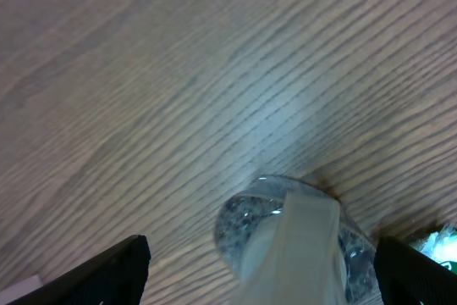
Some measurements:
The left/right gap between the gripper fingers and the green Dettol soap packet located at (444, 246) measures 5.1in to the right.
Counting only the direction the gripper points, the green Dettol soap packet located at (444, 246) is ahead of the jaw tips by 2.9in.
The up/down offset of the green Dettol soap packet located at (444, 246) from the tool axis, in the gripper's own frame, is 2.6in down.
